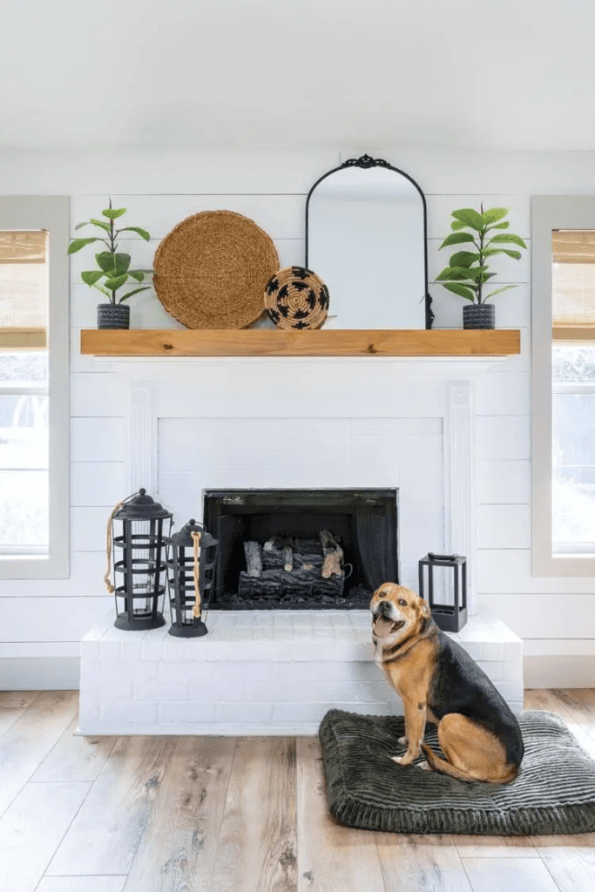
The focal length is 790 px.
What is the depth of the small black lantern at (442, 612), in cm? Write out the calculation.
Edge pixels: (442, 555), (442, 630)
Actual size ≈ 30.4 cm
Apparent size = 630 − 555 = 75 px
Distance from the camera = focal length × actual size / apparent size = 790 × 30.4 / 75 = 320.2 cm
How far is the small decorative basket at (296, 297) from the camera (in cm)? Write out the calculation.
Edge pixels: (264, 297), (329, 297)
Actual size ≈ 26.1 cm
Apparent size = 329 − 264 = 65 px
Distance from the camera = focal length × actual size / apparent size = 790 × 26.1 / 65 = 317.2 cm
